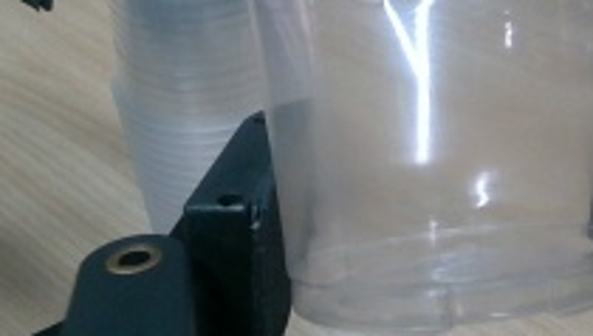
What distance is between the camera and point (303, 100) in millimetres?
76

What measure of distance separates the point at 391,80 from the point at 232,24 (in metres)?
0.13

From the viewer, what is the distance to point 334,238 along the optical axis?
76 millimetres

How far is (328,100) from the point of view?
0.07 metres

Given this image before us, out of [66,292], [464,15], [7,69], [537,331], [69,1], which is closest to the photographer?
[464,15]

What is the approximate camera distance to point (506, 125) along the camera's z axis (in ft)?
0.23

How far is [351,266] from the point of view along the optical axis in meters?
0.07

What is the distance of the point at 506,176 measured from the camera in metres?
0.07

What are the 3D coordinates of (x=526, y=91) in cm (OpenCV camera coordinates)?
(2.7, -0.9, 7.0)

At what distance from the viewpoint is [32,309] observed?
0.28 metres

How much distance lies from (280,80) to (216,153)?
0.468ft

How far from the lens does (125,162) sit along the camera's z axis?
338 mm

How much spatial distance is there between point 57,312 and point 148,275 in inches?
8.78

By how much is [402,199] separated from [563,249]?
2.1 cm

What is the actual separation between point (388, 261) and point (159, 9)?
5.57 inches

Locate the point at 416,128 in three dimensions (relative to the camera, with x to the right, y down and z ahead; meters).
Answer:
(0.014, -0.005, 0.071)

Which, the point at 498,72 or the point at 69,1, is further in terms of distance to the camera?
the point at 69,1

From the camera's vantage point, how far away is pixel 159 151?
0.23 metres

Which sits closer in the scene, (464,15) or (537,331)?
(464,15)

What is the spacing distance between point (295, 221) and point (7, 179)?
291mm

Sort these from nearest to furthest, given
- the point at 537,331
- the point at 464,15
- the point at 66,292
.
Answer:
the point at 464,15, the point at 537,331, the point at 66,292

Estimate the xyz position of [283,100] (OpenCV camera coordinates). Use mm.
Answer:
(-1, -9, 78)
